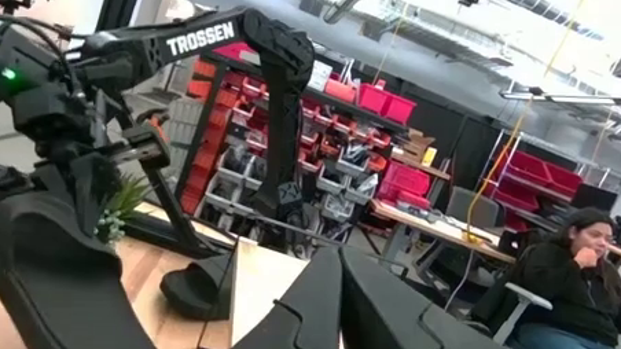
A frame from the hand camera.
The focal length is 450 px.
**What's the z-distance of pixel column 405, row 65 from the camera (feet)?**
15.9 ft

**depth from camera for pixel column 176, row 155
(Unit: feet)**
8.7 ft

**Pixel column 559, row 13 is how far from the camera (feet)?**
14.1 ft

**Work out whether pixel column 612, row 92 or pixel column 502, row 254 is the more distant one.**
Pixel column 612, row 92

